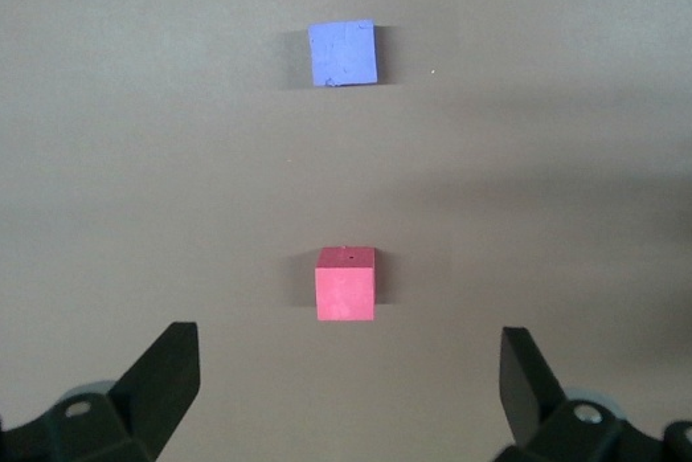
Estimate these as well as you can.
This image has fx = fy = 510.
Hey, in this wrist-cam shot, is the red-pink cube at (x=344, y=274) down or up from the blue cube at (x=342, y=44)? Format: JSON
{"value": "down"}

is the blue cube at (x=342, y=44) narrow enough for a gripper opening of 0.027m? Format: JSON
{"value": false}

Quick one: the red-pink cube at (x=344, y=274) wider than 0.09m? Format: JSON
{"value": false}

